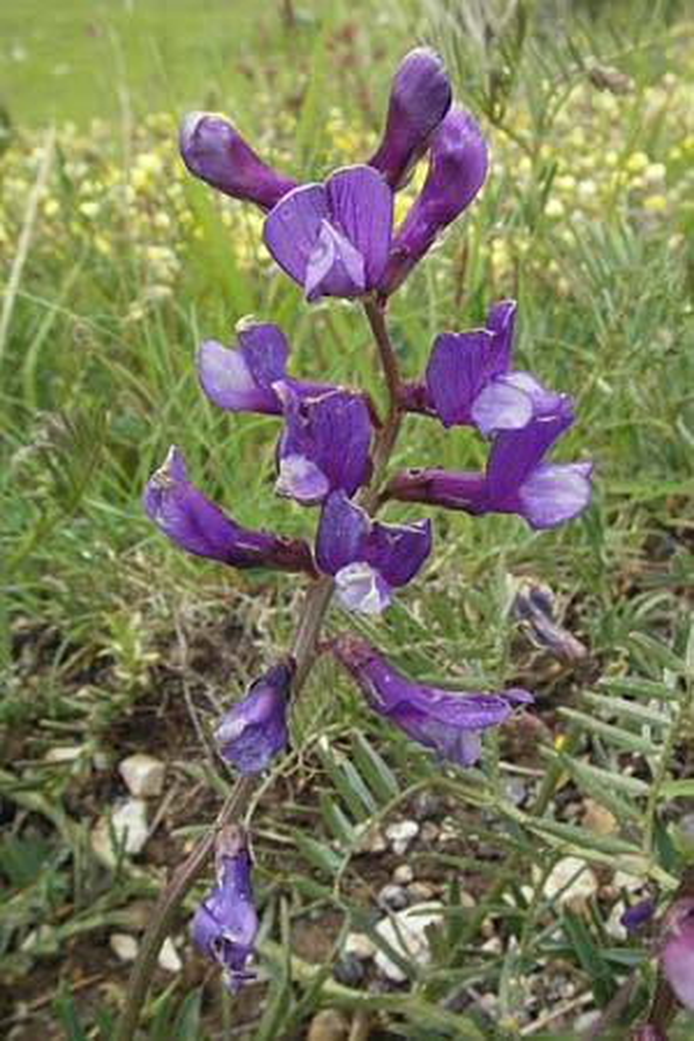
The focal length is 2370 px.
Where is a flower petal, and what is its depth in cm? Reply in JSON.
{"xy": [364, 216], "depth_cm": 27.7}
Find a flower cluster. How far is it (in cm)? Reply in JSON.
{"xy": [352, 431], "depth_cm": 27.9}
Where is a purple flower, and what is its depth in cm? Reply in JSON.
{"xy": [507, 480], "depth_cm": 28.5}
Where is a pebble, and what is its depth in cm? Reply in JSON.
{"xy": [408, 938], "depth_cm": 38.9}
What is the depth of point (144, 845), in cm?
41.4
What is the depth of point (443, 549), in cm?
44.3
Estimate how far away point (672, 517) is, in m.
0.456
